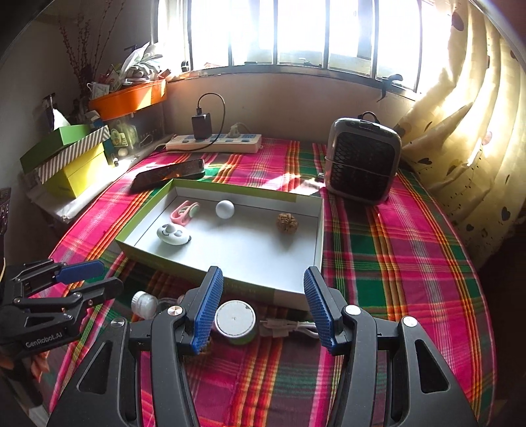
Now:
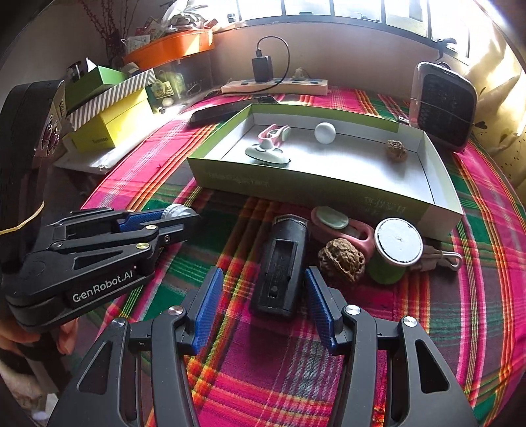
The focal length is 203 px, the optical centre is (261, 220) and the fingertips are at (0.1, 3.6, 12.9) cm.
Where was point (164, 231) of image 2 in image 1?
[88, 296]
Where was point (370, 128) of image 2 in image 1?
[269, 200]
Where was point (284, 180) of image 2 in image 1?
[171, 266]
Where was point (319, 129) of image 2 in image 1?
[219, 207]
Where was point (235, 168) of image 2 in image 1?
[142, 253]
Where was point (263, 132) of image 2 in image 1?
[176, 209]
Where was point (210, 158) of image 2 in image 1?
[128, 241]
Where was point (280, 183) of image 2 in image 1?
[169, 266]
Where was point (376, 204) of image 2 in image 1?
[231, 287]
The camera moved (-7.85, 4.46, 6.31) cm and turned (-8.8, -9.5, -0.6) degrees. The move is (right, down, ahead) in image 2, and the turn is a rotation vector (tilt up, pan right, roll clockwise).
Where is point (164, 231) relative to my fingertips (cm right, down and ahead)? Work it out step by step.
In image 1: (88, 296)
Lens distortion: too large to triangulate
Depth ≈ 12.2 cm
Right of the camera ≈ -6.3 cm
Down from the camera ≈ 0.7 cm
From the fingertips = (right, down, depth) − fingertips = (-6.3, 0.7, 12.2) − (0.1, 3.6, 12.9) = (-6.4, -2.9, -0.7) cm
Between the fingers? no
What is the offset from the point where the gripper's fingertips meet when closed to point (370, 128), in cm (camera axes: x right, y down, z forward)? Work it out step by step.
In image 1: (269, 200)
Lens distortion: too large to triangulate
Depth ≈ 21.0 cm
Right of the camera ≈ 13.7 cm
Down from the camera ≈ -11.6 cm
From the fingertips = (right, down, depth) − fingertips = (13.7, -11.6, 21.0) − (0.1, 3.6, 12.9) = (13.6, -15.2, 8.1) cm
Between the fingers? no
